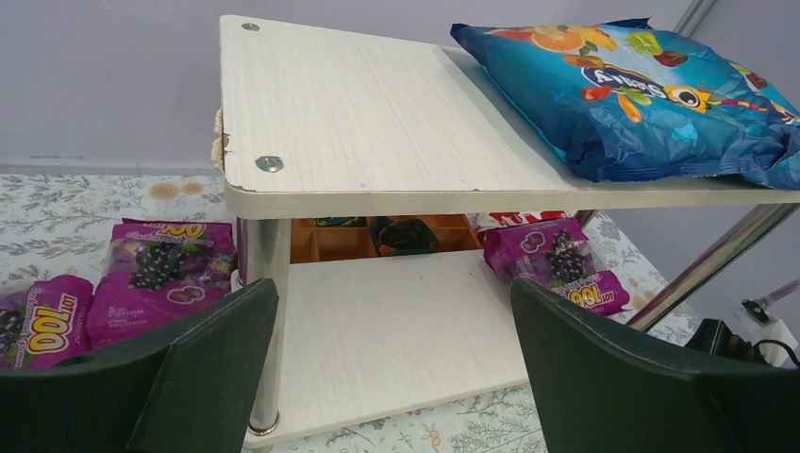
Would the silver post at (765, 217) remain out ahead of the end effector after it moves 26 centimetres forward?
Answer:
no
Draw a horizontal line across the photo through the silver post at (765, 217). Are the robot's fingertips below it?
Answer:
Yes.
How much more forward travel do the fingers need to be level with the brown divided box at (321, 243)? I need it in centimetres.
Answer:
Looks like 27.7 centimetres.
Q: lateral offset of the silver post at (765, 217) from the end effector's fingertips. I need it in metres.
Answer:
Best guess: 0.347 metres right.
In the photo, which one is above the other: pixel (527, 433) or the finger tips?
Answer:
The finger tips appear above pixel (527, 433) in the photo.
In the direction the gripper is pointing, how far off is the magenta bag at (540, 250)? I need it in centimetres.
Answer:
24.3 centimetres forward.
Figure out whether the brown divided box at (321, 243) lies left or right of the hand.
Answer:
Left, that's it.
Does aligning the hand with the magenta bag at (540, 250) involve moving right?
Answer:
yes
